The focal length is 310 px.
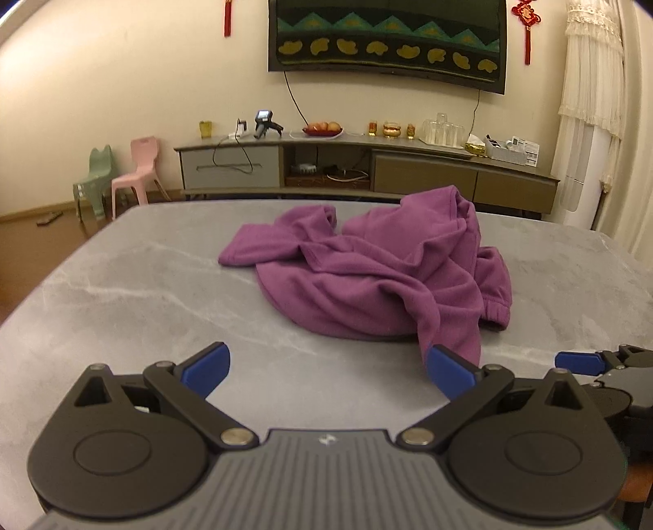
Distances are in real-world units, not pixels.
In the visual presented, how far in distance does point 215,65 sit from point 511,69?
6.240 feet

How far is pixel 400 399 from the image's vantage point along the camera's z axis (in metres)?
0.239

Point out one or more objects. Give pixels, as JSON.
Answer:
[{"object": "sideboard", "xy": [368, 164]}]

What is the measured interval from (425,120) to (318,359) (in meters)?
1.835

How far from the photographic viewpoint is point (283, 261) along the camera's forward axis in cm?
39.4

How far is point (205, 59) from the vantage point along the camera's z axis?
146.8 centimetres

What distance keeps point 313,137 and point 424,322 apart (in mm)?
1596

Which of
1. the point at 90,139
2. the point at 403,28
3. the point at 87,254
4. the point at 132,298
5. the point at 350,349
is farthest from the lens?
the point at 90,139

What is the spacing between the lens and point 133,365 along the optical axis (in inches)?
9.94

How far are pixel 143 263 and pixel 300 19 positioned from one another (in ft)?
5.610

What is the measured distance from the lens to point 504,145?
160.4cm

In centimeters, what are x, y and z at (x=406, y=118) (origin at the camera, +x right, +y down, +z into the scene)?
(48.0, -99.7, 167.2)

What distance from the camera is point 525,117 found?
59.89 inches

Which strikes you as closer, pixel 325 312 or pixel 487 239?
pixel 325 312

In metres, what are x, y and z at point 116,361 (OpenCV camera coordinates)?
(-0.222, 0.087, 0.253)

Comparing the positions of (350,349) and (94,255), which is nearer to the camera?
(350,349)

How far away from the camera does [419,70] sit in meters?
1.416

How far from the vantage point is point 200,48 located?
4.659ft
